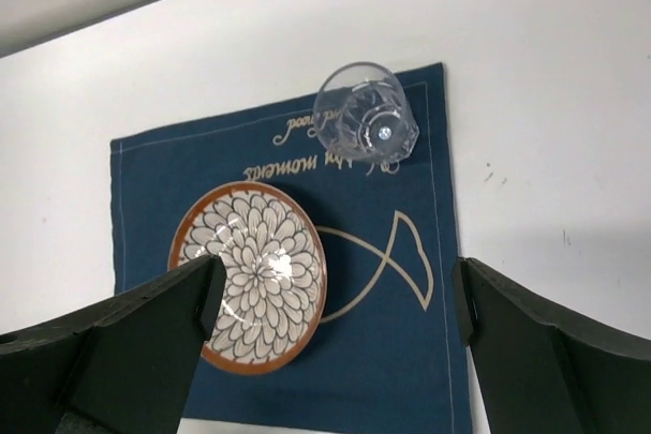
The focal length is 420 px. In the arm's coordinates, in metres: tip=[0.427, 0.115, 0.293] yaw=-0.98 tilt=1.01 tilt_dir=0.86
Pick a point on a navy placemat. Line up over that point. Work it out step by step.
Navy placemat: at (386, 370)
Going straight down, the gripper lands at: (460, 256)
Offset right in the image ≈ -0.073 m
Offset up in the image ≈ -0.115 m
Image right, in the arm's axes = (cos(yaw), sin(yaw)) = (cos(-0.98), sin(-0.98)) = (0.557, -0.830)
Image up, in the arm's axes = (-sin(yaw), cos(yaw)) = (0.830, 0.557)
Move = offset right * image right + offset up * image up = -0.073 * (0.557, -0.830) + (-0.115) * (0.830, 0.557) = (-0.136, -0.003) m
Goal = tip + move = (0.427, 0.115) + (-0.136, -0.003) = (0.291, 0.112) m
Distance to move = sqrt((-0.136)^2 + (-0.003)^2) = 0.136 m
Lined up to begin with (within 0.02 m)? 0.136 >= 0.02, so no
